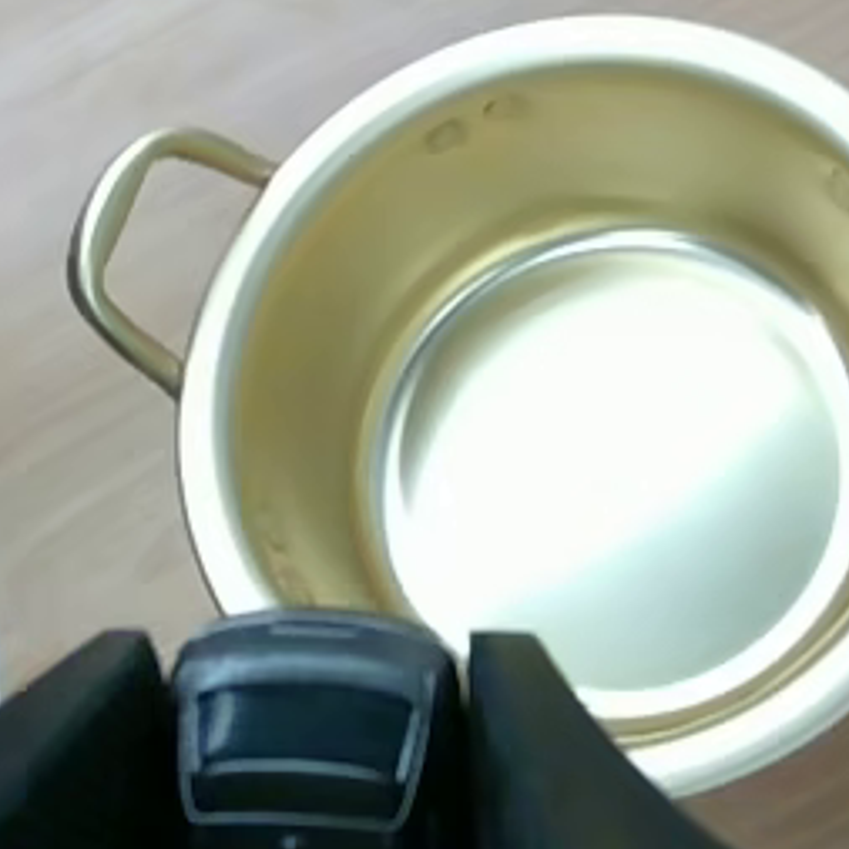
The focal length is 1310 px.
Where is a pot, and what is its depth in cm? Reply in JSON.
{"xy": [595, 347], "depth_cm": 32.0}
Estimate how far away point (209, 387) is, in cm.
27.7
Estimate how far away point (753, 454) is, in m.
0.299
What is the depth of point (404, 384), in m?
0.330
